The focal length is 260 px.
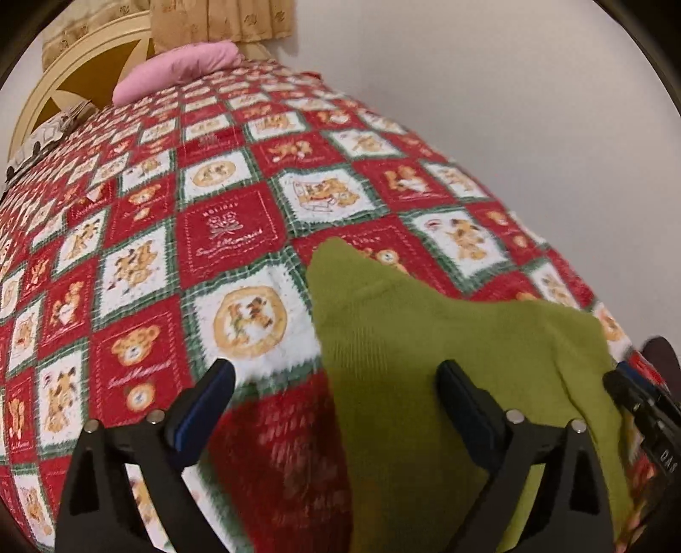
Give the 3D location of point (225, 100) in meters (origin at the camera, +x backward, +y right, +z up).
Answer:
(-0.413, -0.231, 0.409)

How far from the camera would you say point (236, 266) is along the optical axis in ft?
0.580

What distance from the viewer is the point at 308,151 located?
0.893 ft

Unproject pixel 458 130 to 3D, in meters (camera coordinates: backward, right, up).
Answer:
(-0.983, 0.599, 0.775)

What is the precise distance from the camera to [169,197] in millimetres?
226

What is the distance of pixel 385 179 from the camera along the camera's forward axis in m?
0.248

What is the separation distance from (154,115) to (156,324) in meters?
0.607

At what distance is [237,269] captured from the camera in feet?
0.577

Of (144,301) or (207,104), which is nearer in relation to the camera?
(144,301)

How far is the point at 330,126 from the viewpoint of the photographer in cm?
32.2

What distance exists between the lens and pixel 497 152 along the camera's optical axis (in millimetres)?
857

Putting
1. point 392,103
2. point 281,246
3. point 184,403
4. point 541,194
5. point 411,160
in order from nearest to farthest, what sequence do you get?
point 184,403, point 281,246, point 411,160, point 541,194, point 392,103

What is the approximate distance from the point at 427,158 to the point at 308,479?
371mm

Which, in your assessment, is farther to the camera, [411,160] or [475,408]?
[411,160]

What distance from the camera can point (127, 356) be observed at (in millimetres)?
134

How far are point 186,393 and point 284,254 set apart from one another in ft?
0.396

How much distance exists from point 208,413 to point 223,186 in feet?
0.725

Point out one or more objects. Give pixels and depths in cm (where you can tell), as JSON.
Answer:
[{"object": "white wall", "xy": [511, 106], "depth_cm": 66.6}, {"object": "cream headboard", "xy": [81, 64]}, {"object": "red patchwork bedspread", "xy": [230, 238], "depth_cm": 19.1}, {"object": "pink pillow", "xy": [179, 72]}, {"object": "folded olive-green knit garment", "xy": [447, 353]}]
